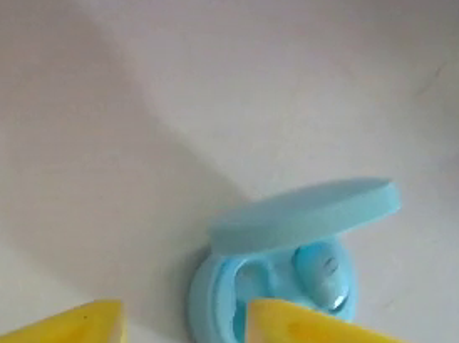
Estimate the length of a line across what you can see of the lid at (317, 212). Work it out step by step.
Physical size ~ 5.4 cm
Endpoints: (212, 240), (398, 191)
Apparent size = sqrt((398 - 212)**2 + (240 - 191)**2) = 192 px
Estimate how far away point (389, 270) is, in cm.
24.8
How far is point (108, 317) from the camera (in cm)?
8.4
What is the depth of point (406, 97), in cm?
27.8
